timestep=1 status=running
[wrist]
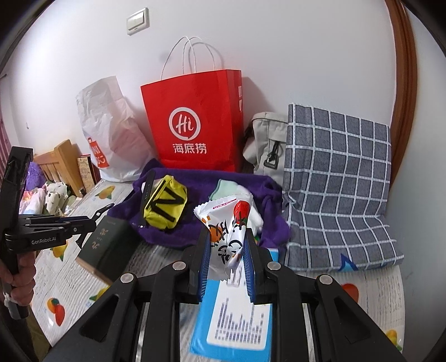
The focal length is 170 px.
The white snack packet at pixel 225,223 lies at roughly 11.6 cm from the camera.
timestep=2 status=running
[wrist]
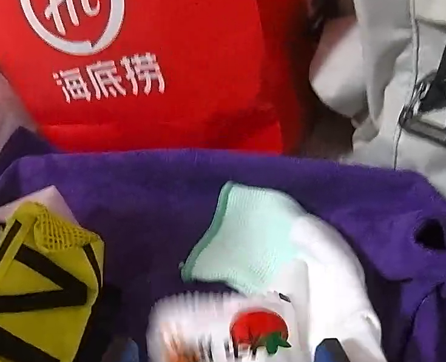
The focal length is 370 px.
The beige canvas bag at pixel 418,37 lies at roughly 16.7 cm from the camera.
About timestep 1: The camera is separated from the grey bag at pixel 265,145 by 38.0 cm.
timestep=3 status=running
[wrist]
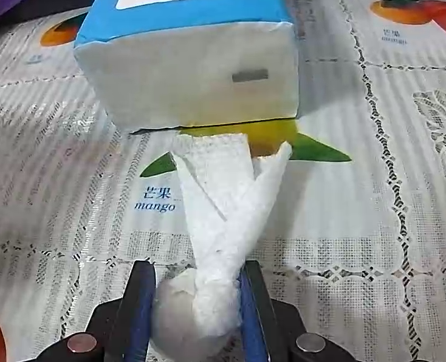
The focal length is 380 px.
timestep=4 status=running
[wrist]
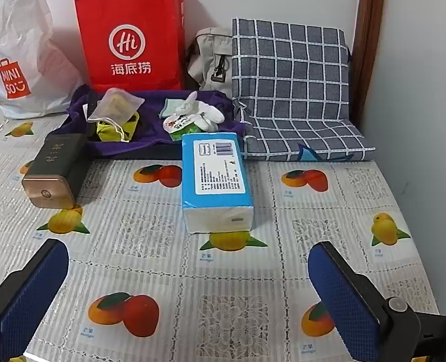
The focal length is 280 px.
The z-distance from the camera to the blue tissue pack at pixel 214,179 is 37.7 cm.
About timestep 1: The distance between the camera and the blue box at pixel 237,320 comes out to 15.0 cm.
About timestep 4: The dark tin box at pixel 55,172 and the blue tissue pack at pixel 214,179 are 23.5 cm apart.
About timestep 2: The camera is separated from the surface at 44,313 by 18.1 cm.
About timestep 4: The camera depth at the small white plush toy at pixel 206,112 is 51.2 cm.
